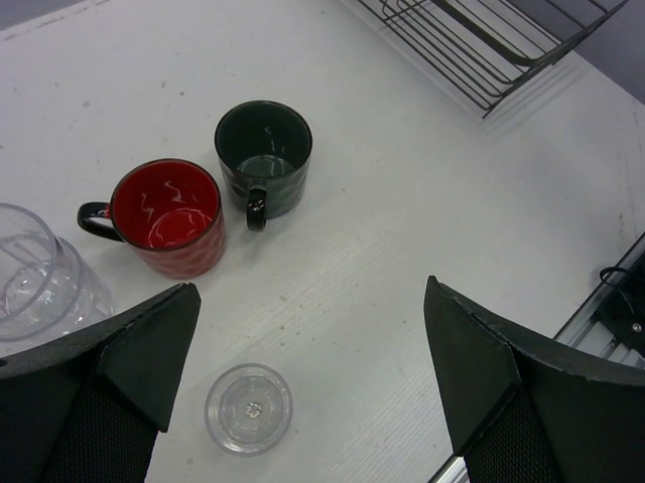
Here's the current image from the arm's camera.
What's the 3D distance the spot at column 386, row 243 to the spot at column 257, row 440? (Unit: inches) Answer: 9.1in
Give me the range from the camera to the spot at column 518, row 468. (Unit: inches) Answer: 3.4in
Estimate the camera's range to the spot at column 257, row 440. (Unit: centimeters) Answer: 33.9cm
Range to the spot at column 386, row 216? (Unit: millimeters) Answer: 443mm
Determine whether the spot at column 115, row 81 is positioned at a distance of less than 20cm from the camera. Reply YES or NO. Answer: NO
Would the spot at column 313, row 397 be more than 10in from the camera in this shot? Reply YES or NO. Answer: YES
